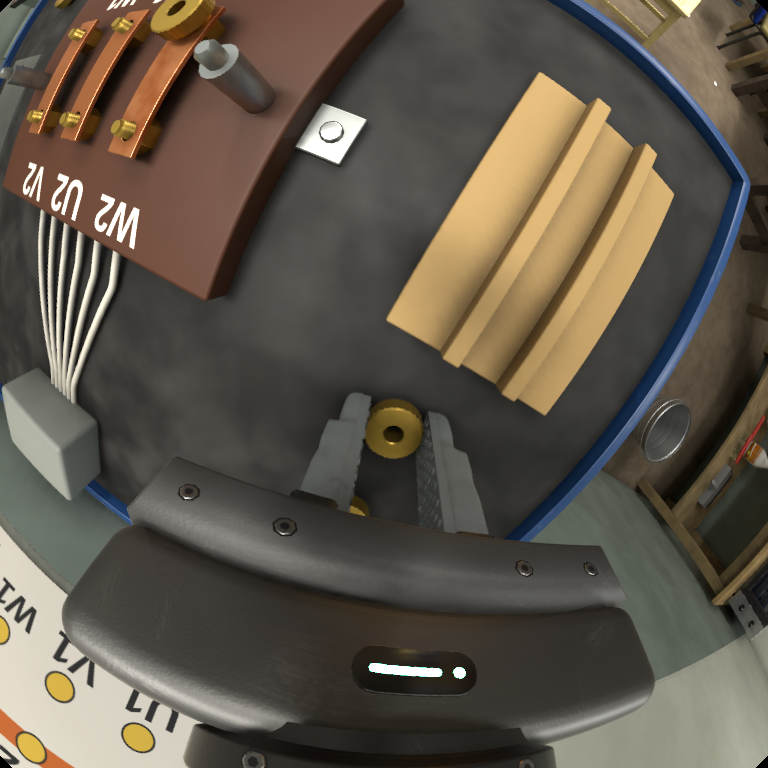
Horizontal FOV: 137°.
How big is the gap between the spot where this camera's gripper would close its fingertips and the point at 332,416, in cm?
3.0

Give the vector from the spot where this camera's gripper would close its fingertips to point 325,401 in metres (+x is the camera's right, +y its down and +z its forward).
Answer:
(-0.033, -0.009, 0.000)

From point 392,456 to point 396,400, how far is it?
26 mm

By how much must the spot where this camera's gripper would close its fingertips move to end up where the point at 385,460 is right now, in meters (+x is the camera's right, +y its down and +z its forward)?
(-0.004, 0.022, 0.011)

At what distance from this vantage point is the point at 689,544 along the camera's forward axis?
85.3 centimetres

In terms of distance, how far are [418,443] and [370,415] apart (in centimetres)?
2.5

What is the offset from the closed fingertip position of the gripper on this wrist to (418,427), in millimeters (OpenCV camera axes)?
(10, 1, -14)

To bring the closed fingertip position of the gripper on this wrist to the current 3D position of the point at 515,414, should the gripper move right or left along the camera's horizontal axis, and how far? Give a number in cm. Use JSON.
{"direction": "right", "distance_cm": 6.0}

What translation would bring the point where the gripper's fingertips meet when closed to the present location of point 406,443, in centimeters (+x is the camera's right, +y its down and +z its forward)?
(0.5, 0.9, -1.1)

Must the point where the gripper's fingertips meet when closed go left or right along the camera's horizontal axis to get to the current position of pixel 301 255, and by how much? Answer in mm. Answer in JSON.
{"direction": "left", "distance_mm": 40}

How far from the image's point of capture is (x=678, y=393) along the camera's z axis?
1127 millimetres

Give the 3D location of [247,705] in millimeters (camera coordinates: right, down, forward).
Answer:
(-17, 40, 23)

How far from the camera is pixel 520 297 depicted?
0.124 m

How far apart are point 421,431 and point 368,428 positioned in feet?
0.076

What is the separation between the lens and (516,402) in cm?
14.7

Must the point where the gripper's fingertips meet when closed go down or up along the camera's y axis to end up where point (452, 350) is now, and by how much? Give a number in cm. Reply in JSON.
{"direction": "up", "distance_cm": 3.1}

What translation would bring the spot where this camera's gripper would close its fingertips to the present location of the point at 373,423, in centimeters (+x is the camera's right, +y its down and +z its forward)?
(-0.9, -0.1, -1.4)

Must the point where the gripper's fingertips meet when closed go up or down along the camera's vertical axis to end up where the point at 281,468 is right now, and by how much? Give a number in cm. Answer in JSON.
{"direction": "down", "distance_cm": 2.9}

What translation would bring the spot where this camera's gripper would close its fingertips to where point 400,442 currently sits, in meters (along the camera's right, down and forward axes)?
(0.002, 0.008, -0.011)

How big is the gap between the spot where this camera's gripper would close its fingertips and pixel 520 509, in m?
0.100
